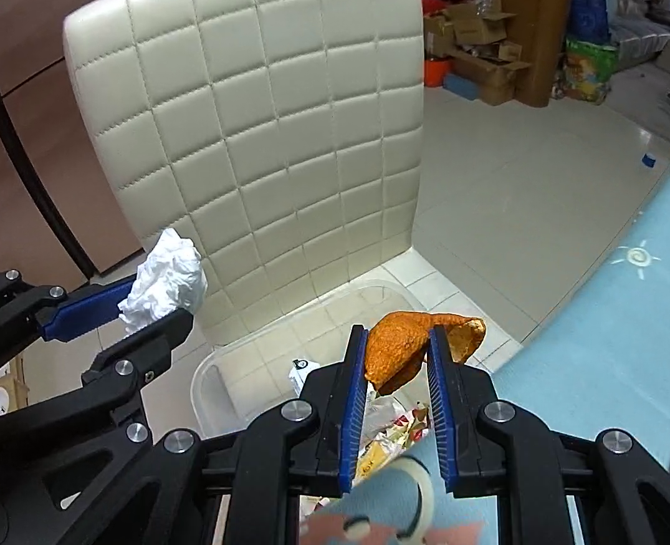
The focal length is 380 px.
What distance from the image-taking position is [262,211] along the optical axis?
458 mm

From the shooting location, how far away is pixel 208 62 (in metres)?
0.317

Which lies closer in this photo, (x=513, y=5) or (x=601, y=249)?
(x=601, y=249)

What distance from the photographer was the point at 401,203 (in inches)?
22.23

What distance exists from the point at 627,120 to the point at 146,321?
2.657 metres

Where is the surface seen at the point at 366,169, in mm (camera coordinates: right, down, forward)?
(39, -134, 489)

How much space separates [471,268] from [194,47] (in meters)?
1.085

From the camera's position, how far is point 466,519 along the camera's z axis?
0.515 ft

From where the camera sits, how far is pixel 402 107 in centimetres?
44.2

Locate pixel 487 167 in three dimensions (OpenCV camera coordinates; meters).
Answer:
(0.644, -0.450, 1.512)

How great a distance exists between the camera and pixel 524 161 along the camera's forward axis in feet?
4.999

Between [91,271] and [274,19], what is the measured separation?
133.1 centimetres

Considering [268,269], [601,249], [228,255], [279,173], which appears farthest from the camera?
[601,249]

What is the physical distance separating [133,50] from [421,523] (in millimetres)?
407

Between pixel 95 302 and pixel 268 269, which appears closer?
pixel 95 302

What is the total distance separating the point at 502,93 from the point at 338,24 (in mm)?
1882

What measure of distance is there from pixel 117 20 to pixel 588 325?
454mm

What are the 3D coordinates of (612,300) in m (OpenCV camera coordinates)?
(0.197, 0.023, 0.223)

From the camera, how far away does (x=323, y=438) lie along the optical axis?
74 millimetres

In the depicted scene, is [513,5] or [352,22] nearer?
[352,22]

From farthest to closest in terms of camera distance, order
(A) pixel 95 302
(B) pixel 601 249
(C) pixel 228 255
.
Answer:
(B) pixel 601 249, (C) pixel 228 255, (A) pixel 95 302

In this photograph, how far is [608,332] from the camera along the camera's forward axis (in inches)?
8.19

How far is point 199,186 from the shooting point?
38.9 cm
